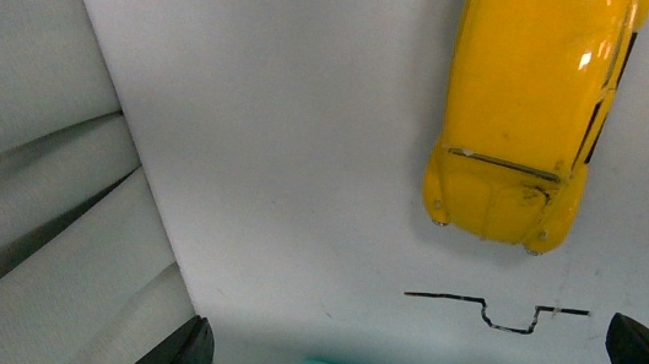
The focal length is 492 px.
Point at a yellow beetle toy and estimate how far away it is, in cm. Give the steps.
Location: (542, 76)
Endpoints: (456, 42), (616, 87)
Apparent size = √((616 - 456)² + (87 - 42)²) = 166 px
Physical size ≈ 4.0 cm
Depth = focal length · physical size / apparent size = 492 · 4.0 / 166 = 11.9 cm
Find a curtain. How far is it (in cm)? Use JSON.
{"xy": [39, 160], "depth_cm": 18.6}
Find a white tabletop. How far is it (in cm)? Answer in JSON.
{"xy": [285, 160], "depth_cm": 19.6}
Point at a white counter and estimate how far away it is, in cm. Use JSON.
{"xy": [298, 99], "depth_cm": 18.0}
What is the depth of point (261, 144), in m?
0.197
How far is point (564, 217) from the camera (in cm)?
13.9
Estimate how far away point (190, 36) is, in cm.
18.5
